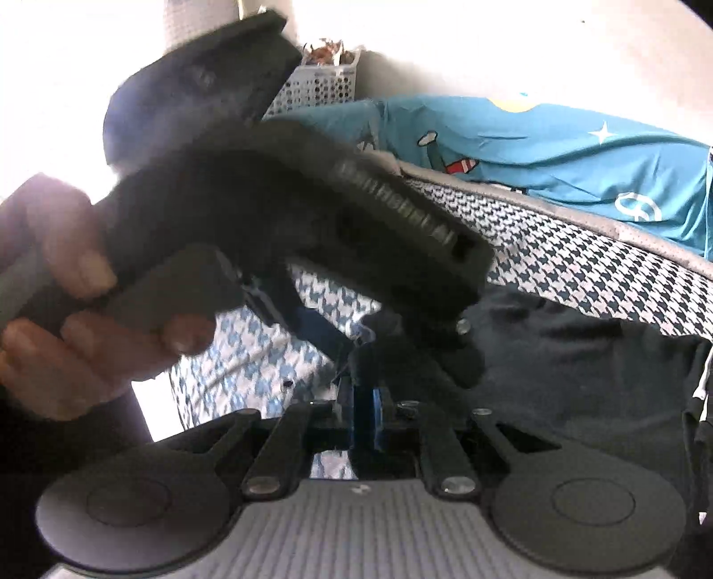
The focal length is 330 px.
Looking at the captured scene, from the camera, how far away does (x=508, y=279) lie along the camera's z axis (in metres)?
0.307

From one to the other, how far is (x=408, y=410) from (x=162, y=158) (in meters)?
0.107

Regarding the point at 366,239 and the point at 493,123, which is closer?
the point at 366,239

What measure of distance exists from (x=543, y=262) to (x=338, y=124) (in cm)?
51.0

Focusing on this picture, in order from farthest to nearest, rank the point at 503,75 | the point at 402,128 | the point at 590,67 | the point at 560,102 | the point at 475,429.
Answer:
the point at 402,128 → the point at 503,75 → the point at 560,102 → the point at 590,67 → the point at 475,429

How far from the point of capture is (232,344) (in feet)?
0.901

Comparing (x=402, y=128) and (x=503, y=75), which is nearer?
(x=503, y=75)

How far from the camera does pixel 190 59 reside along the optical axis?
75 millimetres

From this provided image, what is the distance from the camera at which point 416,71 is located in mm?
649

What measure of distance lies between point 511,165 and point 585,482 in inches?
21.87

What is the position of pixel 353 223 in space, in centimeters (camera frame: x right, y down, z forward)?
(-0.1, -2.0, 7.8)

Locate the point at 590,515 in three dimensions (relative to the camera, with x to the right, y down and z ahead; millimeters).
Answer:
(40, 36, 38)

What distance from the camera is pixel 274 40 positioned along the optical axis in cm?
9.4

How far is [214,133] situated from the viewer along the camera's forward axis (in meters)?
0.078

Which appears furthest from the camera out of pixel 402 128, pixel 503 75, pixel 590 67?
pixel 402 128

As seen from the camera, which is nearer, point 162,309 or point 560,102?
point 162,309

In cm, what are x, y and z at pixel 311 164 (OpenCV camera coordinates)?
(-1.1, -3.4, 7.3)

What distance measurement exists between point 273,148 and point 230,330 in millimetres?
245

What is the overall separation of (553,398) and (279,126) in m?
0.210

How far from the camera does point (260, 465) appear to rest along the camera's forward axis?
61mm

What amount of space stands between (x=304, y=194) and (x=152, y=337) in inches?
2.78

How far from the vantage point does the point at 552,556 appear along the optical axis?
33mm

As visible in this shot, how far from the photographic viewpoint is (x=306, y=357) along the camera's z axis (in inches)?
9.72
